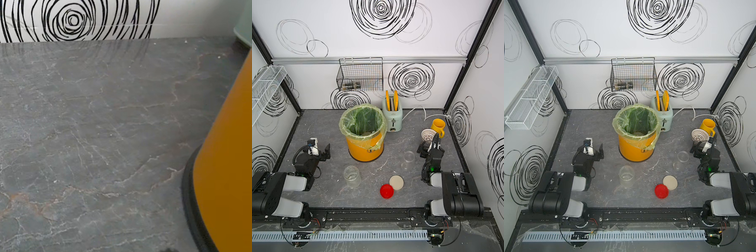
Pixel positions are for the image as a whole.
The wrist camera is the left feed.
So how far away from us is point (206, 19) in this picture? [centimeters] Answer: Approximately 58.7 cm
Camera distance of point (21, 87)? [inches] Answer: Approximately 13.7 in
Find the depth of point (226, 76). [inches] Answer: Approximately 18.2 in
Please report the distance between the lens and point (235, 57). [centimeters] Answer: Approximately 51.0 cm
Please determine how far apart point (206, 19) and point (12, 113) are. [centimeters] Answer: Approximately 41.9 cm
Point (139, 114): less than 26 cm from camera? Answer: No
